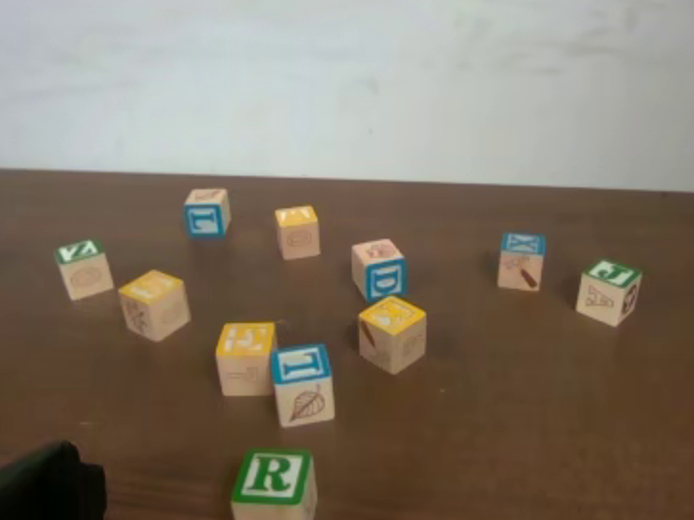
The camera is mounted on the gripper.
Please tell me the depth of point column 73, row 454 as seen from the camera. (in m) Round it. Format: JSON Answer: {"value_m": 0.09}
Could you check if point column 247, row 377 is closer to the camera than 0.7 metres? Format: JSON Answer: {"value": true}
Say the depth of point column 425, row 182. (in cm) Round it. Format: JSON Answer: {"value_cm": 63}
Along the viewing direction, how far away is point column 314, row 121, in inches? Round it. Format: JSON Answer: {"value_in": 24}
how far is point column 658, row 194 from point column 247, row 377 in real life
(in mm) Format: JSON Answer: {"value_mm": 446}
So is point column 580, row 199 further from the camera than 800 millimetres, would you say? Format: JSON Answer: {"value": false}
